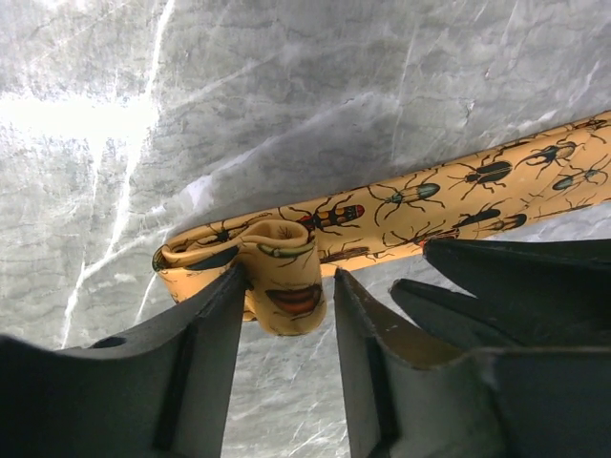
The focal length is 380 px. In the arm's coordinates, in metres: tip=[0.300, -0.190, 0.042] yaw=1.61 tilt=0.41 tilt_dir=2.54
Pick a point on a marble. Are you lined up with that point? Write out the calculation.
Marble: at (158, 118)
Going straight down, the gripper lands at: (289, 275)
Offset right in the picture ≈ -0.042 m
Offset up in the picture ≈ 0.058 m
Picture right, in the arm's axes = (cos(yaw), sin(yaw)) = (cos(1.61), sin(1.61)) = (-0.039, 0.999)
Picture up, in the arm's axes = (-sin(yaw), cos(yaw)) = (-0.999, -0.039)
Move = offset right × picture right + offset up × picture up = -0.042 × (-0.039, 0.999) + 0.058 × (-0.999, -0.039) = (-0.056, -0.044) m
Target = tip + move = (0.300, -0.190) + (-0.056, -0.044) = (0.244, -0.234) m
Distance to move = √((-0.056)² + (-0.044)²) = 0.071 m
Lined up (within 0.02 m)? 0.071 ≥ 0.02, so no
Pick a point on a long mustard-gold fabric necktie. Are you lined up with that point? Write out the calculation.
Long mustard-gold fabric necktie: at (544, 176)
Going straight down, the gripper lands at: (289, 275)
Offset right in the picture ≈ 0.124 m
Offset up in the picture ≈ 0.025 m
Picture right, in the arm's axes = (cos(yaw), sin(yaw)) = (cos(1.61), sin(1.61)) = (-0.039, 0.999)
Picture up, in the arm's axes = (-sin(yaw), cos(yaw)) = (-0.999, -0.039)
Move = offset right × picture right + offset up × picture up = 0.124 × (-0.039, 0.999) + 0.025 × (-0.999, -0.039) = (-0.030, 0.123) m
Target = tip + move = (0.300, -0.190) + (-0.030, 0.123) = (0.270, -0.067) m
Distance to move = √((-0.030)² + 0.123²) = 0.127 m
Lined up (within 0.02 m)? 0.127 ≥ 0.02, so no
